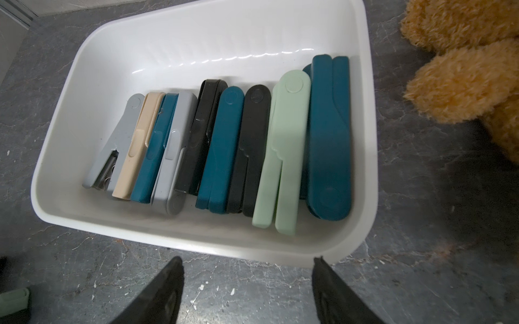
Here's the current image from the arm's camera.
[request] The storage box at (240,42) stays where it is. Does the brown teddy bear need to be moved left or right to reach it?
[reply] left
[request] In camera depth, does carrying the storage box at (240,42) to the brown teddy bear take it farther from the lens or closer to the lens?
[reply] closer
